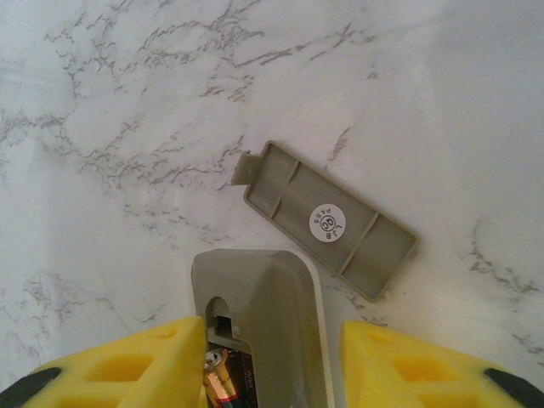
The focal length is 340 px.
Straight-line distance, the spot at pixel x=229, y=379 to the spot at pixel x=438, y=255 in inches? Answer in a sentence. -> The spot at pixel x=229, y=379 and the spot at pixel x=438, y=255 sit about 2.8 inches from each other.
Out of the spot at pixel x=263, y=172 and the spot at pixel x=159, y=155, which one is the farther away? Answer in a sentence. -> Between the spot at pixel x=263, y=172 and the spot at pixel x=159, y=155, the object deeper in the scene is the spot at pixel x=159, y=155.
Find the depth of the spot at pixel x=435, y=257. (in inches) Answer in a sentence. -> The spot at pixel x=435, y=257 has a depth from the camera of 3.3 inches.
